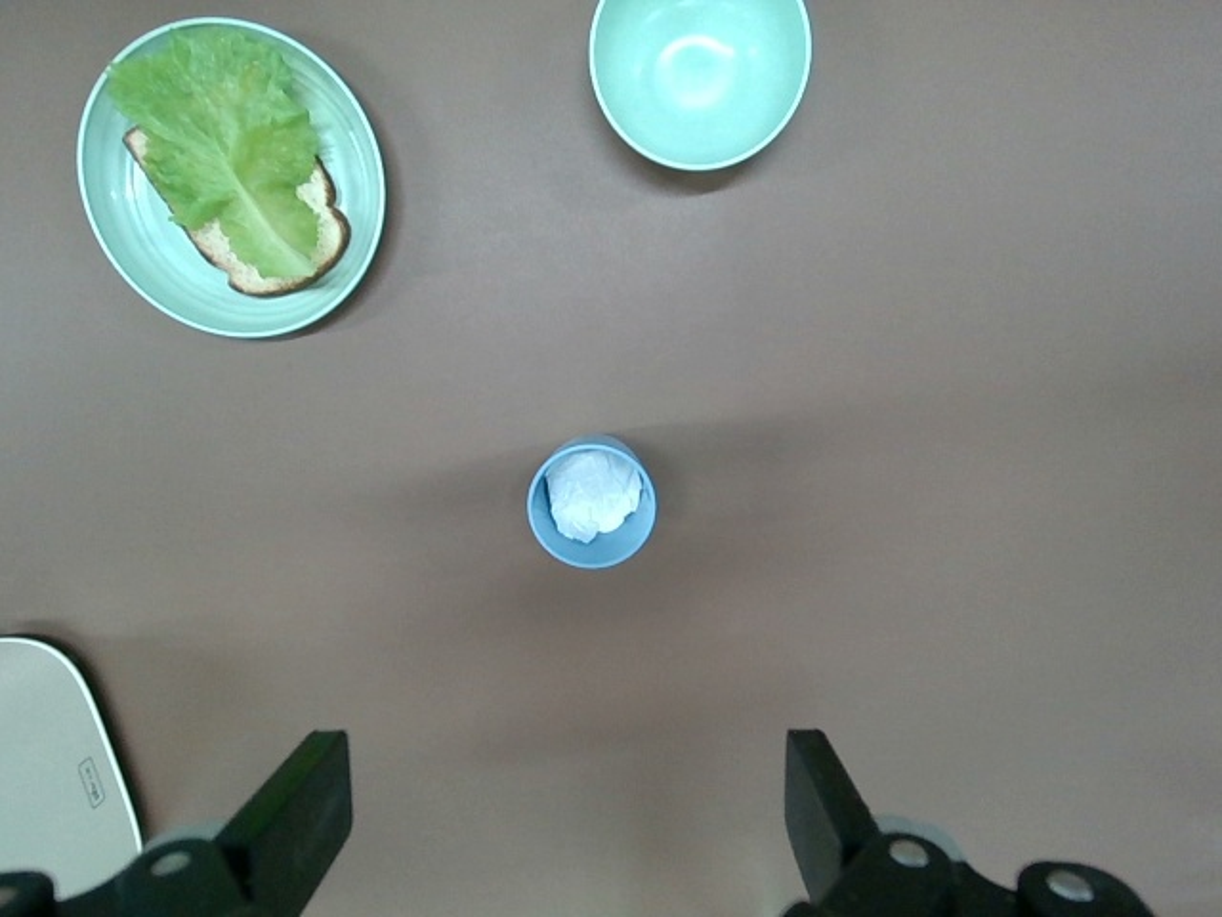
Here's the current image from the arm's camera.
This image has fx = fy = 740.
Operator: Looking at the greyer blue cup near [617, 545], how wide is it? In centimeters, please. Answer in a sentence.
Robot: The real-world width of the greyer blue cup near [617, 545] is close to 8.4 centimeters.
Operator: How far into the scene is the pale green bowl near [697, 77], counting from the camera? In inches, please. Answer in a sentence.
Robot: Measured from the camera, the pale green bowl near [697, 77] is 19.1 inches away.
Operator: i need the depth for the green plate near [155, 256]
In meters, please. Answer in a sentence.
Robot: From the viewpoint of this photo, the green plate near [155, 256] is 0.505 meters away.
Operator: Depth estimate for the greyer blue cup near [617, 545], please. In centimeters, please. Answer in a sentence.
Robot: The greyer blue cup near [617, 545] lies at roughly 49.9 centimeters from the camera.
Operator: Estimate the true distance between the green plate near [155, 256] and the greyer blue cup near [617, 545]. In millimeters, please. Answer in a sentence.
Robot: A string stretched from the green plate near [155, 256] to the greyer blue cup near [617, 545] would measure 375 millimeters.
